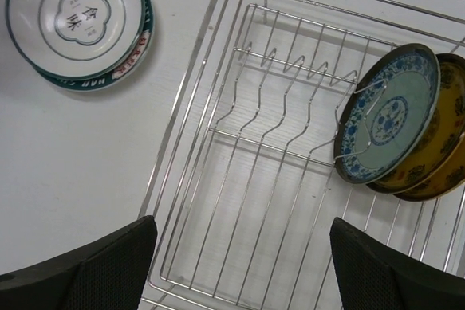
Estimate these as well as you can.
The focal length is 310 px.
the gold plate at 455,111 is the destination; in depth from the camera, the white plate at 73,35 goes closer
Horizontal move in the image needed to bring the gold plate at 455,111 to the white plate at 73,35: left.
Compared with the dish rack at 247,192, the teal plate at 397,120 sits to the right in the photo.
